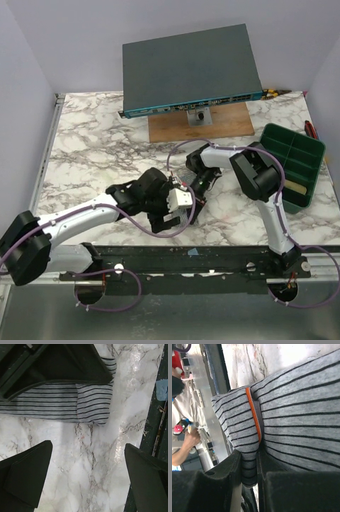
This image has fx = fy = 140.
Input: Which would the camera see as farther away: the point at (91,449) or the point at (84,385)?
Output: The point at (91,449).
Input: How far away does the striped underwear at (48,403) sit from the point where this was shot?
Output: Approximately 201 mm.
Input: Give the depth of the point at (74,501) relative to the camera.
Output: Approximately 232 mm.
